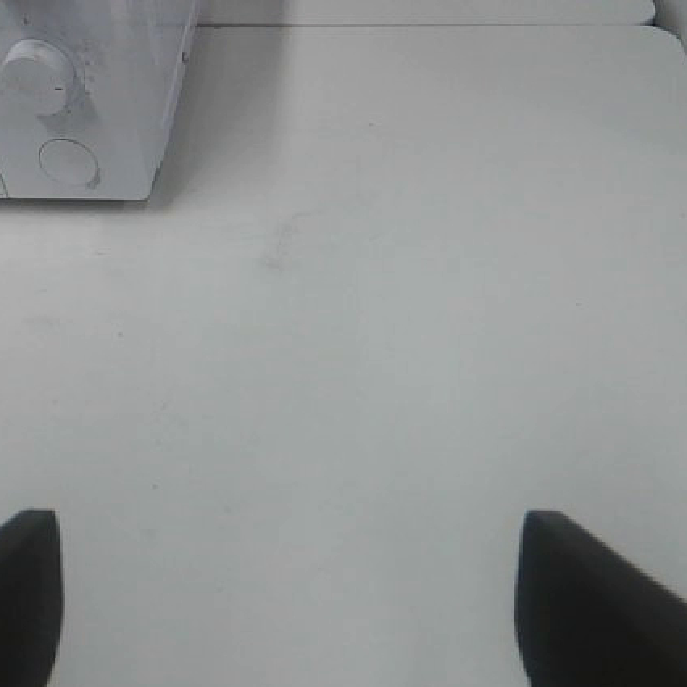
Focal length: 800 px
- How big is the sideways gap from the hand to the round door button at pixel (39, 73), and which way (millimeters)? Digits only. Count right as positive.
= -127
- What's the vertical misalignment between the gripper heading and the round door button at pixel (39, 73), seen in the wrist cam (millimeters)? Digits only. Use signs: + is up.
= 59
